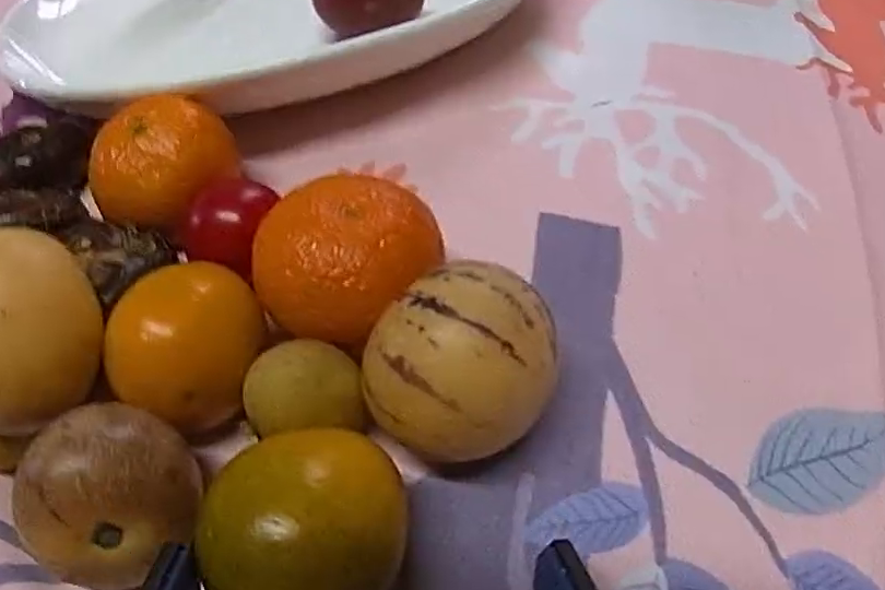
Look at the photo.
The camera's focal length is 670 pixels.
**Question:** How far back from the lens is the brown round fruit seen at x=109, y=487? I need it in mm. Leave out the unit.
**Answer:** 118

**Question:** At what distance from the camera does the white oval plate appear? I need it in mm. Leave out the unit.
**Answer:** 278

**Question:** Not the length, the width: how wide is the striped yellow melon fruit seen at x=462, y=358? I need it in mm. Leave out the unit.
**Answer:** 39

